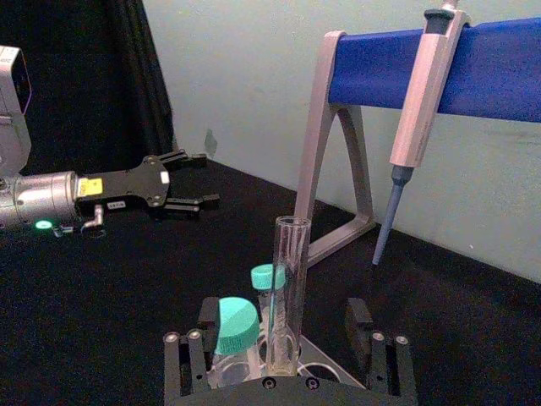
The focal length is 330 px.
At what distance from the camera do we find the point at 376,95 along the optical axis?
12.52 inches

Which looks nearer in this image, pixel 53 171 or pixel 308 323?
pixel 308 323

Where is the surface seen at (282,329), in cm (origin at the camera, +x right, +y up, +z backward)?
(0.6, -5.4, -14.1)

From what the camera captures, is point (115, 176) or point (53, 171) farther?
point (53, 171)

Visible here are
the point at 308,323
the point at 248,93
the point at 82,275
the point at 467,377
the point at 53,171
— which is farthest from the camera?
the point at 53,171

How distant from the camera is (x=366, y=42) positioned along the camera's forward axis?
321 mm

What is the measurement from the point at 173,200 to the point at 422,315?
0.947ft

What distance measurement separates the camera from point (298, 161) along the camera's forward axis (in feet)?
2.048

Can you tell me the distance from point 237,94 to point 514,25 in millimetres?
530

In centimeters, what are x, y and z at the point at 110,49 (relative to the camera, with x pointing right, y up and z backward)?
(-42.0, 40.8, -87.6)

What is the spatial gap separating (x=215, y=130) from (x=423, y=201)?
1.726ft

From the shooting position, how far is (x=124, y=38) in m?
0.854

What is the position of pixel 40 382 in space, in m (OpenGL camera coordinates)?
(-0.205, -0.161, -0.296)

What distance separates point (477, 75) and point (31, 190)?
41.2 centimetres

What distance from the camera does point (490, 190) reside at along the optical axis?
382 millimetres

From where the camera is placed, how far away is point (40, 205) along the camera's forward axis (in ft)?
1.086

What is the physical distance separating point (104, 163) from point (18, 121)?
719 millimetres

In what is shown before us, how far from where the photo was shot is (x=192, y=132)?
2.984 ft

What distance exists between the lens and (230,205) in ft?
2.013

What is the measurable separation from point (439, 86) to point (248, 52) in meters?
0.448

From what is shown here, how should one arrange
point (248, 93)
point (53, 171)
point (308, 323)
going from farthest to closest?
point (53, 171) → point (248, 93) → point (308, 323)

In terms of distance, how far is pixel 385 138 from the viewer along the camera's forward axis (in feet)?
1.527

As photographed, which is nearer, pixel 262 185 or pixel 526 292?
pixel 526 292
